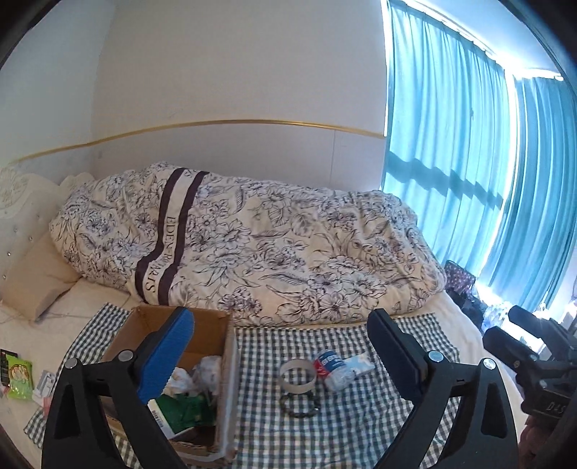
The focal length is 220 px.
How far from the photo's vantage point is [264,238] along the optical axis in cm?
76.9

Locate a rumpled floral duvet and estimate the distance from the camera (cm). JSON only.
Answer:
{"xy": [252, 245], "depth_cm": 75.4}

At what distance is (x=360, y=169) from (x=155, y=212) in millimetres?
1110

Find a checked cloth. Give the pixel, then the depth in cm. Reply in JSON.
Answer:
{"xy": [361, 426], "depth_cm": 30.5}

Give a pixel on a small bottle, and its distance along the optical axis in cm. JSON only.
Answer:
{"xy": [330, 366], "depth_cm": 40.1}

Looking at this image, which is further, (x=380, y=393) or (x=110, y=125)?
(x=110, y=125)

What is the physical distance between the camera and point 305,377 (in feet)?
1.410

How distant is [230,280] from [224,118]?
3.162 ft

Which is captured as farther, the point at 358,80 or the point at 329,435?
the point at 358,80

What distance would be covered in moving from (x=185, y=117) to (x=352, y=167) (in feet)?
3.431

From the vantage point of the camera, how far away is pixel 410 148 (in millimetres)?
1193

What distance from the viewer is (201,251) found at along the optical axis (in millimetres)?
728

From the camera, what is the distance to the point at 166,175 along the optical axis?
0.785 metres

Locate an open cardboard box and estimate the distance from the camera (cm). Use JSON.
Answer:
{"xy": [224, 361], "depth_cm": 30.6}

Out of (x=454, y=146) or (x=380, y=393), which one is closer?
(x=380, y=393)

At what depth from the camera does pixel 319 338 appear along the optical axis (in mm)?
534

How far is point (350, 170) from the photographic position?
1211 millimetres

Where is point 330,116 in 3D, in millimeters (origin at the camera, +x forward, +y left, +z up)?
(1080, -290, 740)

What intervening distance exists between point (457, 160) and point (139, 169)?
2255 mm

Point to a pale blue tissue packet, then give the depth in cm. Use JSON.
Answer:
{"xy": [361, 363], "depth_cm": 43.8}

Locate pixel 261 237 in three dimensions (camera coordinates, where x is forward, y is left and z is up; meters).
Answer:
(0.774, 0.062, 0.033)

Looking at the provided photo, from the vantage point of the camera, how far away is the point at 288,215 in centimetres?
80.4
